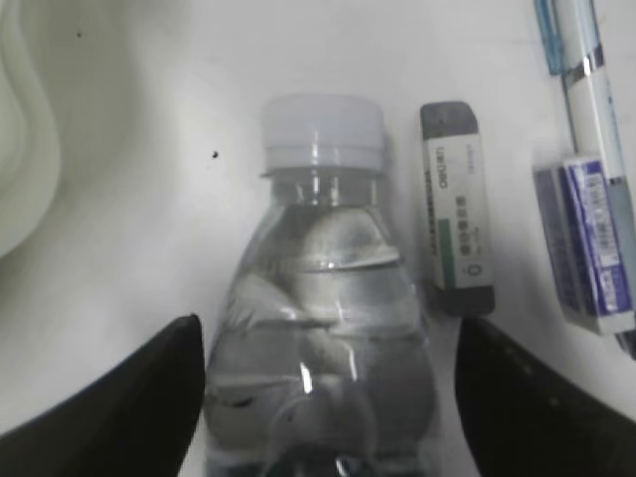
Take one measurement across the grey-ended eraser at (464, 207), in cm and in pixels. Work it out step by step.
True size ≈ 1.9 cm
Edges: (424, 211), (487, 206)
Size in the image = √((487 − 424)² + (211 − 206)²) = 63 px
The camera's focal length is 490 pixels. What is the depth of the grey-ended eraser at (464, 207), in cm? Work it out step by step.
Depth = focal length × true size / size in the image = 490 × 1.9 / 63 = 14.8 cm
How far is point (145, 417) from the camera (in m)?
0.086
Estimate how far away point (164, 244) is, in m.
0.160
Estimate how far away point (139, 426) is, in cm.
8.4
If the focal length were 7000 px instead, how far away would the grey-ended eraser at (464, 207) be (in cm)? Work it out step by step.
Depth = focal length × true size / size in the image = 7000 × 1.9 / 63 = 211.1 cm
